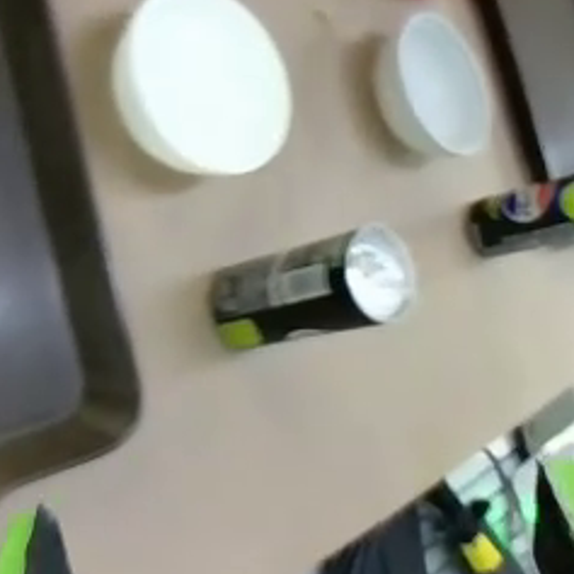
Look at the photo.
Q1. If you stood in front of the camera, facing it, which way, right or left, would you turn your head to look straight at the white bowl located at (429, 81)?
A1. left

Q2. Which side should I shove the white bowl located at (429, 81) from, left or right, so it slides out of the frame across the more distant side edge?
A2. right

